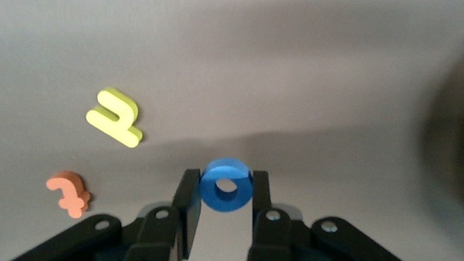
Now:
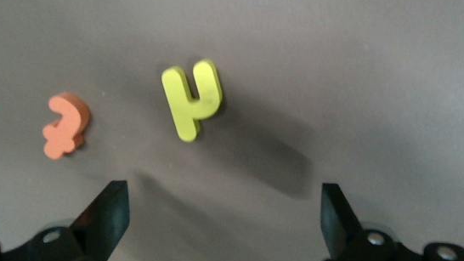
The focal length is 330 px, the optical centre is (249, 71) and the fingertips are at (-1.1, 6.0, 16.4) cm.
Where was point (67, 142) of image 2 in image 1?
[78, 201]
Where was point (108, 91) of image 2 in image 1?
[74, 154]
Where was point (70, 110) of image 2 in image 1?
[63, 182]
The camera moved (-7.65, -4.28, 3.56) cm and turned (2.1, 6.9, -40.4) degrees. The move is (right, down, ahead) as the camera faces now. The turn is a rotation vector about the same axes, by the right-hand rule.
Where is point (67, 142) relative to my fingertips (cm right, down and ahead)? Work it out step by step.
Same point in image 1: (78, 201)
Lens distortion: small
With the camera's turn undone = (78, 201) rotated by (-2.1, -6.9, 40.4) degrees = (-29, 55)
Shift in x = -29 - 67 = -96 px
Pixels from centre = -29 - 249 = -278 px
Depth = (focal length · move right - pixels from centre · move ahead) / shift = (330 · (-7.65) - (-278) · 3.56) / (-96) = (-2524.5 - (-989.68)) / (-96) = -1534.82 / (-96) = 16.0 cm
Right of the camera ≈ -9.0 cm
Down from the camera ≈ 3.5 cm
Offset = (right, down, depth) - fingertips = (-9.0, 3.5, 16.0) - (-1.1, 6.0, 16.4) = (-7.9, -2.5, -0.4) cm
Between the fingers? no
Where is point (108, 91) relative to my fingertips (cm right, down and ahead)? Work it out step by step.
Same point in image 1: (74, 154)
Lens distortion: small
With the camera's turn undone = (74, 154) rotated by (-2.1, -6.9, 40.4) degrees = (4, 14)
Shift in x = 4 - 108 = -104 px
Pixels from centre = 4 - 249 = -245 px
Depth = (focal length · move right - pixels from centre · move ahead) / shift = (330 · (-7.65) - (-245) · 3.56) / (-104) = (-2524.5 - (-872.2)) / (-104) = -1652.3 / (-104) = 15.9 cm
Right of the camera = (x - centre x) · depth / focal length = (108 - 249) · 15.9 / 330 = -6.8 cm
Down from the camera = (y - centre y) · depth / focal length = (91 - 71) · 15.9 / 330 = 1.0 cm
Offset = (right, down, depth) - fingertips = (-6.8, 1.0, 15.9) - (-1.1, 6.0, 16.4) = (-5.7, -5.0, -0.5) cm
Between the fingers? no
